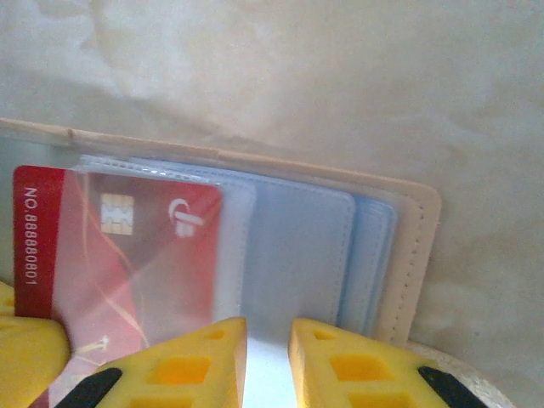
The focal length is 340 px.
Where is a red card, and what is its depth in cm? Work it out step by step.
Location: (116, 251)
Opposite edges: (15, 283), (212, 300)
Span in the image = √((212 - 15)² + (300 - 283)²) = 198 px
Physical span ≈ 5.8 cm
Depth = focal length × physical span / span in the image = 340 × 5.8 / 198 = 10.0 cm
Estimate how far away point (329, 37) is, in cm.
8.1
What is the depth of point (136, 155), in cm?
10.0
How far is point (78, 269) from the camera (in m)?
0.097
